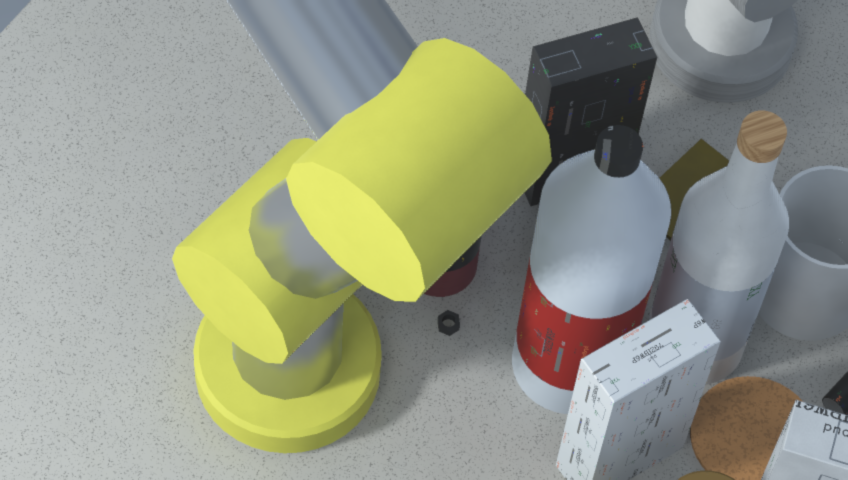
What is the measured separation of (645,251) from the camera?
1.517 m

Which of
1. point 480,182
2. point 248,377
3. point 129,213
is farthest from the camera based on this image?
point 129,213

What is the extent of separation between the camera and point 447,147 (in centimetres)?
128.8

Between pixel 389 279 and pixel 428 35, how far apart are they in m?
0.586

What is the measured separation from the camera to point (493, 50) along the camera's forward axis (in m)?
1.874

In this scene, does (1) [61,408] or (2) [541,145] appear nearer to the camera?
(2) [541,145]

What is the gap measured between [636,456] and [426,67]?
0.448 metres

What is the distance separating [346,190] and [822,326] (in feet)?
1.898

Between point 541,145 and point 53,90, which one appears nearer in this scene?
point 541,145

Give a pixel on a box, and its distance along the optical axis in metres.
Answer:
(588, 88), 1.674 metres

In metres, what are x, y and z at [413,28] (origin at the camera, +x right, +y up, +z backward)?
(-0.009, 0.174, -1.881)

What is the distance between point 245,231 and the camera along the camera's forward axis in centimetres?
150.7

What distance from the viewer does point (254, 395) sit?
1.672m

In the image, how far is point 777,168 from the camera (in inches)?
72.10

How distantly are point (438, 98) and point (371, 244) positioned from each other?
0.301 feet

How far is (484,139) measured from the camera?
4.259 feet

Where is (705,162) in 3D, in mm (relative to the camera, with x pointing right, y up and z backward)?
(224, 62, -1825)

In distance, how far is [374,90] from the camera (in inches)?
51.98
